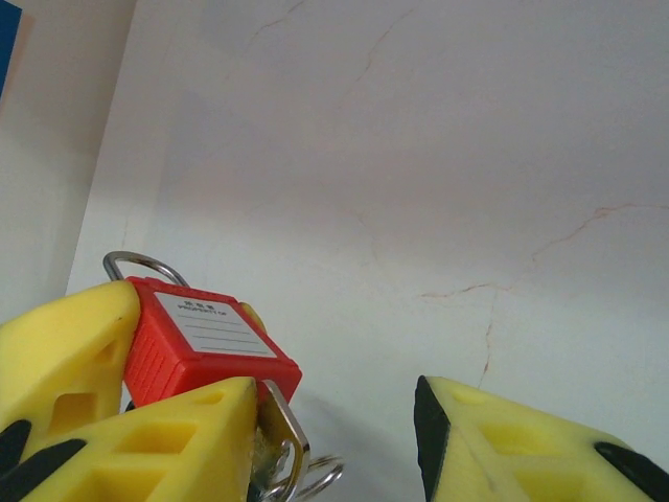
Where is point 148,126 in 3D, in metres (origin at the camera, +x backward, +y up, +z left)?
(-0.509, 0.156, 0.229)

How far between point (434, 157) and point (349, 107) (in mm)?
78

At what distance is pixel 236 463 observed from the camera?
7.8cm

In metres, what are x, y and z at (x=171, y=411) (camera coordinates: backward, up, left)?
(-0.073, -0.029, 0.029)

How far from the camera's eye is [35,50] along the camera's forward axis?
609mm

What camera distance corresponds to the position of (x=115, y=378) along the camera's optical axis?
0.103 m

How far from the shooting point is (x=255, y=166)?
32.3cm

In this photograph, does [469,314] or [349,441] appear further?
[349,441]

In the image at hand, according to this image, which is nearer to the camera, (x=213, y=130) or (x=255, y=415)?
(x=255, y=415)

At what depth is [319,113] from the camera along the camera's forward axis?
0.917 ft

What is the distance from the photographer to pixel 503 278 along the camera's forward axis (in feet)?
0.572

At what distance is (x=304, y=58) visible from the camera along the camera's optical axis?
11.92 inches

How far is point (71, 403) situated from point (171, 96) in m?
0.449

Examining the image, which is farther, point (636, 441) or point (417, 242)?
point (417, 242)

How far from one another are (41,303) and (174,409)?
28.82 inches

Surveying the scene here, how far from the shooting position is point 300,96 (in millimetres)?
298

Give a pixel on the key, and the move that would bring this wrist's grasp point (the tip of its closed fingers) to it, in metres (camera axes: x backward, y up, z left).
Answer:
(284, 429), offset (0.001, -0.007, 0.012)

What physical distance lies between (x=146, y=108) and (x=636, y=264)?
1.806 feet
